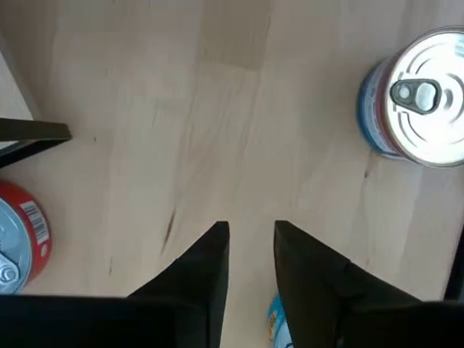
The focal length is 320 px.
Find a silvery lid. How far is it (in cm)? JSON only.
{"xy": [451, 94], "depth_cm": 19.2}
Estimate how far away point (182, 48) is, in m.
0.218
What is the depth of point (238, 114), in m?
0.226
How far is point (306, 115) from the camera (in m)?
0.230
